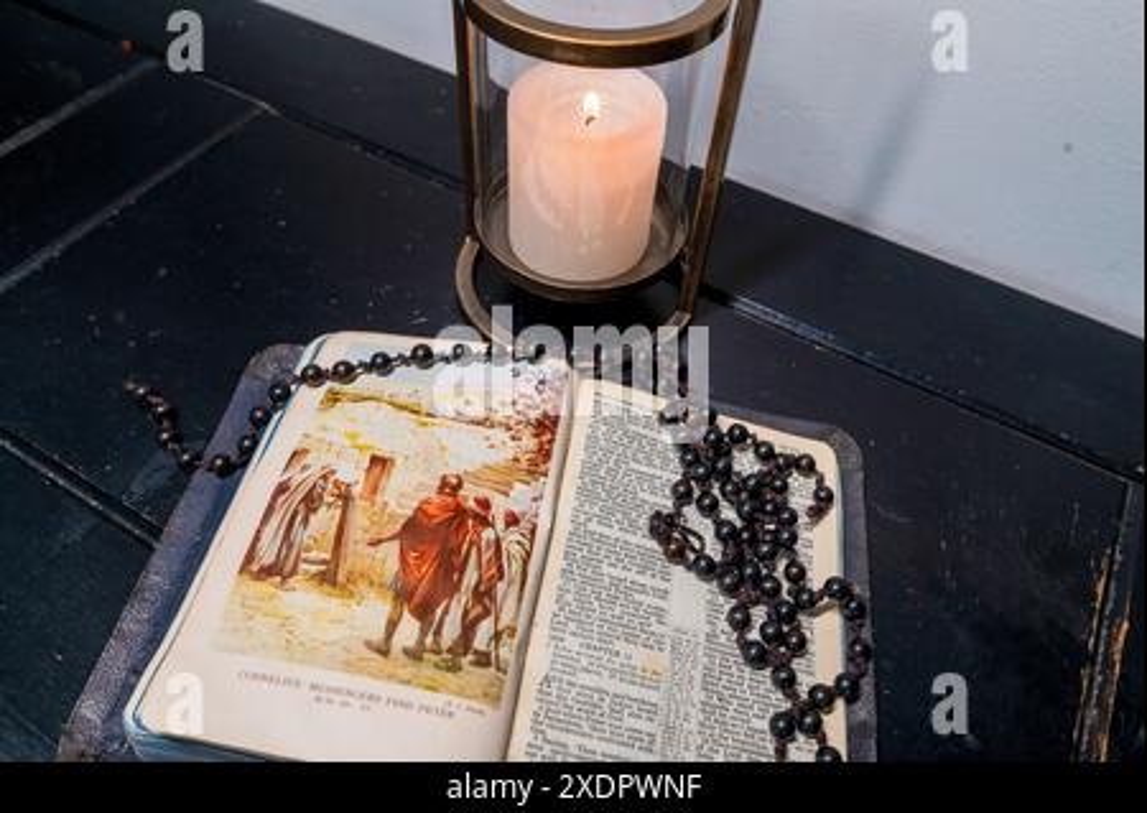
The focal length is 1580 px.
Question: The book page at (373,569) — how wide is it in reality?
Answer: around 12.6 cm

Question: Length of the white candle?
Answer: around 8.4 cm

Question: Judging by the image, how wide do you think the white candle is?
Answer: around 5.8 cm

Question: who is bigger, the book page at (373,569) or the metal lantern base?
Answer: the book page

